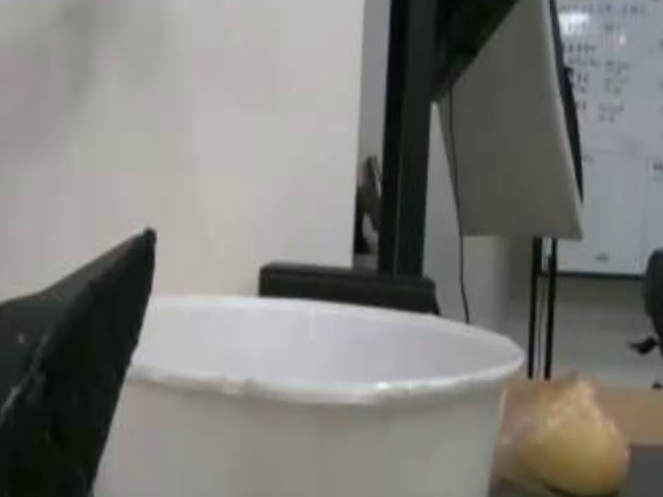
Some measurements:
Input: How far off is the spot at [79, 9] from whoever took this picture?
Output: Approx. 0.865m.
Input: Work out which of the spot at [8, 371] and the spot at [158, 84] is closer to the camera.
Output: The spot at [8, 371].
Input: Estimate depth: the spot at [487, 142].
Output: Approx. 1.985m.
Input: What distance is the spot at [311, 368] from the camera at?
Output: Approx. 0.439m.
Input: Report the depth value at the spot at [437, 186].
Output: Approx. 2.933m.
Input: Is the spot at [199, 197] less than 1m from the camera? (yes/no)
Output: Yes.
